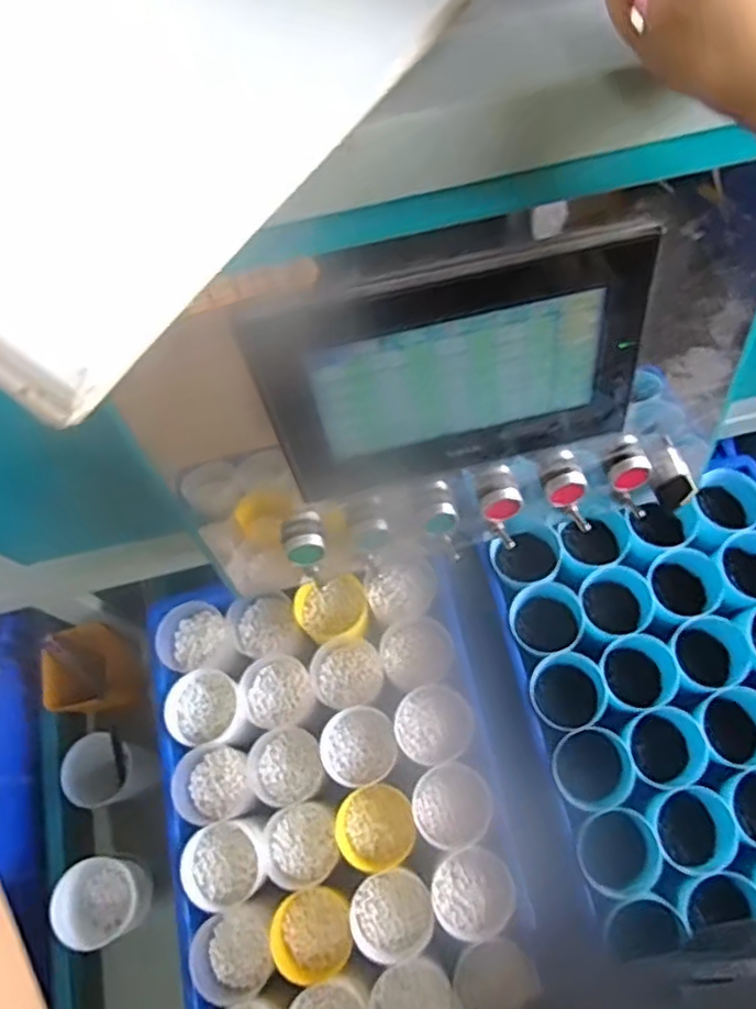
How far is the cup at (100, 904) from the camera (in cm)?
62.0
